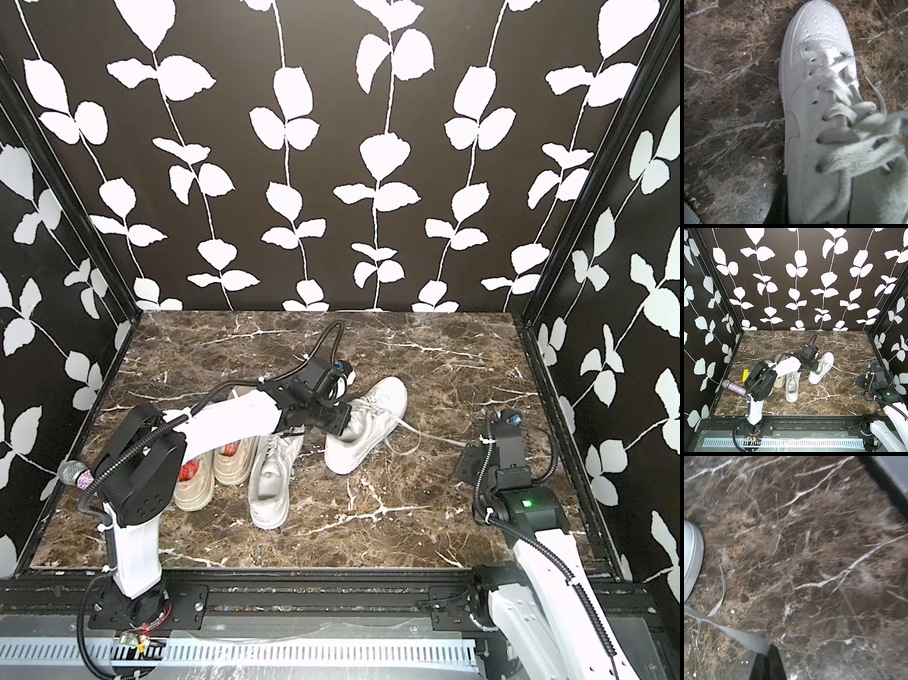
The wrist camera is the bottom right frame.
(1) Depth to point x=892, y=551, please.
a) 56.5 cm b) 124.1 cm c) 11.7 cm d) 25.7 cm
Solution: d
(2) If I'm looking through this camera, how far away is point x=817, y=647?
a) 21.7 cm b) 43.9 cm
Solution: a
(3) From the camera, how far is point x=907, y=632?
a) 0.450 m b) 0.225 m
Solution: b
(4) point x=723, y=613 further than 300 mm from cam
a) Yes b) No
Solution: b
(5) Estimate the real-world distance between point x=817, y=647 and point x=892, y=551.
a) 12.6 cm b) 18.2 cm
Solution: b
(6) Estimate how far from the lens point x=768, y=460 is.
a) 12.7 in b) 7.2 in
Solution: a
